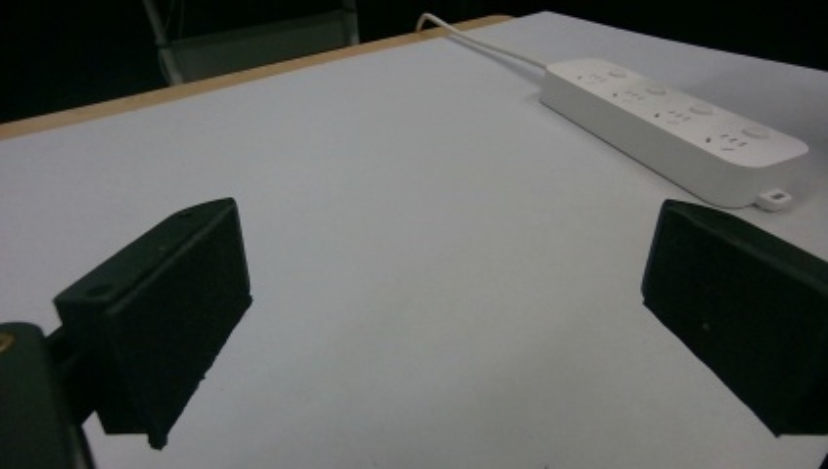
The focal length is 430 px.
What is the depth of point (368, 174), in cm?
31.5
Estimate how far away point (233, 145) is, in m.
0.357
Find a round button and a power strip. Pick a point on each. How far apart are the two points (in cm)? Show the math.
Round button: pixel (756, 131), depth ≈ 28.6 cm
Power strip: pixel (719, 153), depth ≈ 26.7 cm
Gap in the image plane ≈ 4.3 cm
Depth gap = 28.6 − 26.7 = 1.9 cm
Straight-line distance = √(gap in the image plane² + depth gap²) = √(4.3² + 1.9²) = 4.7 cm
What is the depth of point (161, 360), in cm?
6.6
